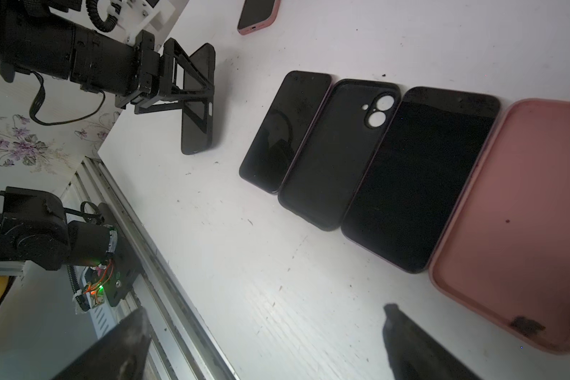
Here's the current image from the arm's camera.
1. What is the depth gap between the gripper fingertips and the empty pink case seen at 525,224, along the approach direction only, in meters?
0.075 m
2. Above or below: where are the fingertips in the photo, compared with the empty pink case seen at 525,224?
below
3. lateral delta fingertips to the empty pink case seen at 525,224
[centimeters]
right by 18.0 cm
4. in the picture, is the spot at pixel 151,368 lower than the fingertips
yes
